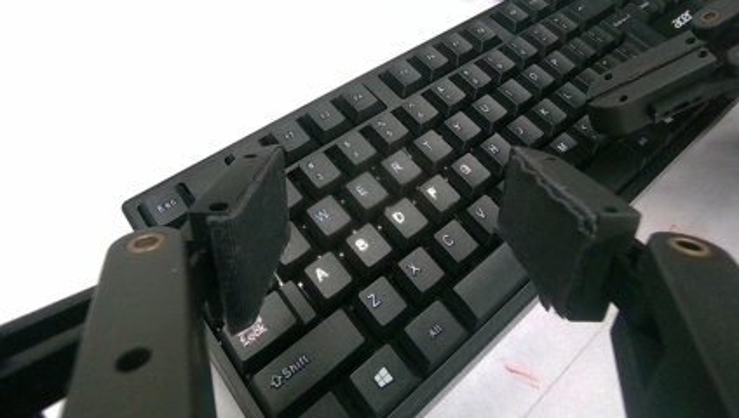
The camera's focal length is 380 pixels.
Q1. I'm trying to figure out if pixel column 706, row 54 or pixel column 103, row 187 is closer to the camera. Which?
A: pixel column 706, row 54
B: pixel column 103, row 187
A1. A

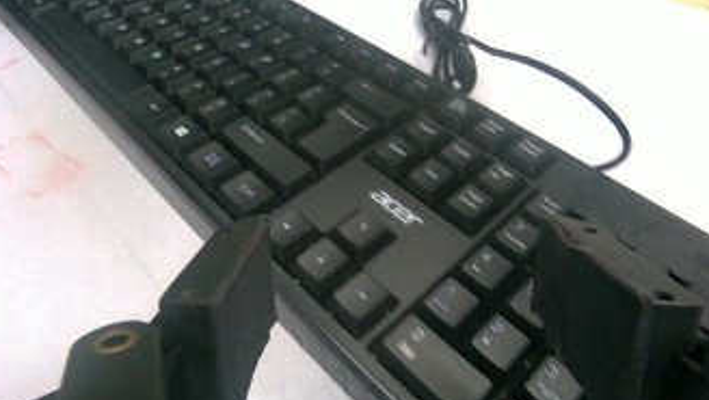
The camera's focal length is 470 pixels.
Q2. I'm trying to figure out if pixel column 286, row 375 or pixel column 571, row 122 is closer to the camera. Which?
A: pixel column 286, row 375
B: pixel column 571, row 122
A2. A

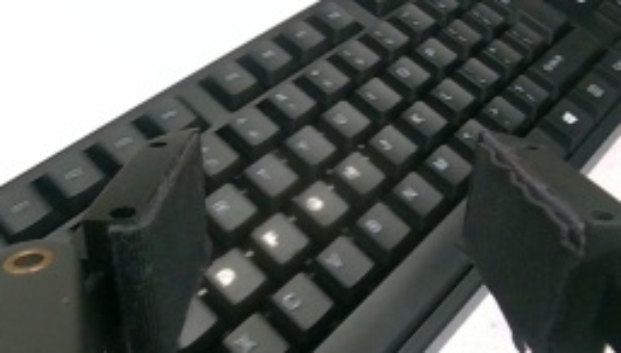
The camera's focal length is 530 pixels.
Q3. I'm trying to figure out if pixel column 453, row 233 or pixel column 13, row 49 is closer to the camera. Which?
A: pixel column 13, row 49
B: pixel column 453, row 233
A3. B

